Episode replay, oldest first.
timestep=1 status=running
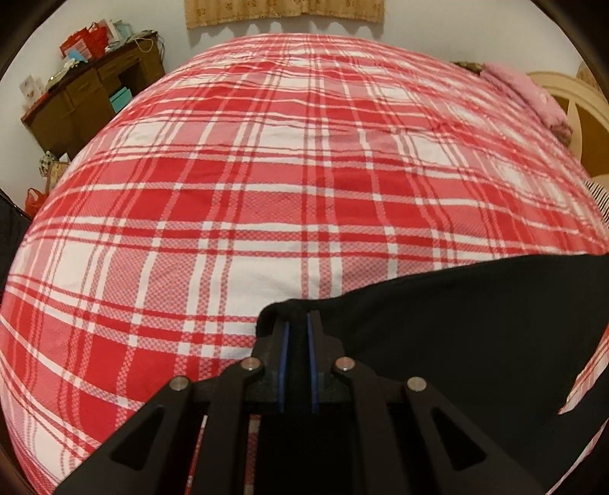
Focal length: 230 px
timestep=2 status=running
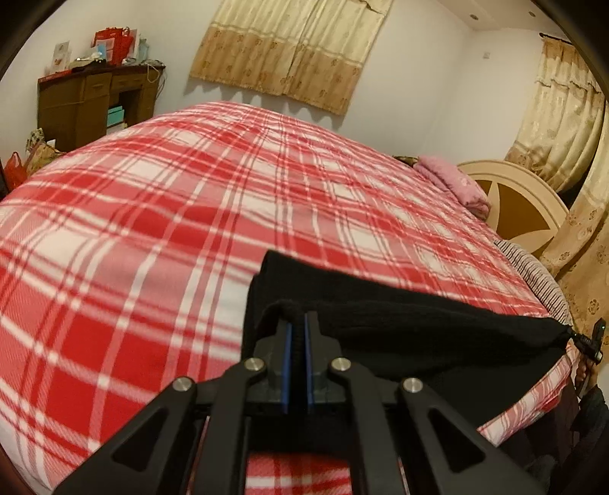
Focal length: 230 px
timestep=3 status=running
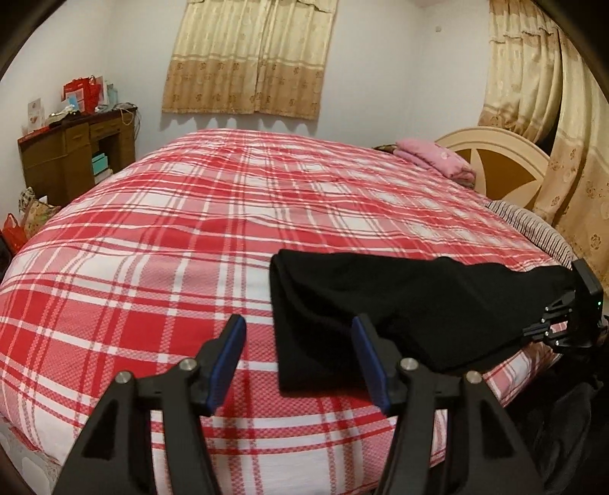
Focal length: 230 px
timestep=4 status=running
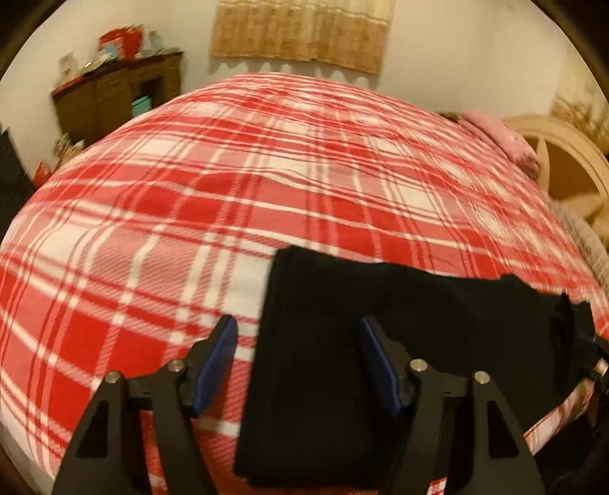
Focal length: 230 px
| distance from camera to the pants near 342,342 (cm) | 11.2 |
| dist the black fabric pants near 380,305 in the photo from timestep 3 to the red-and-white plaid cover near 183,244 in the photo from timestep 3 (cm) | 20.6 |
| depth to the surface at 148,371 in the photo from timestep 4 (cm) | 9.0 |
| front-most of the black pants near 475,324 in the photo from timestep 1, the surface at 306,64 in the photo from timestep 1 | black pants near 475,324 in the photo from timestep 1 |
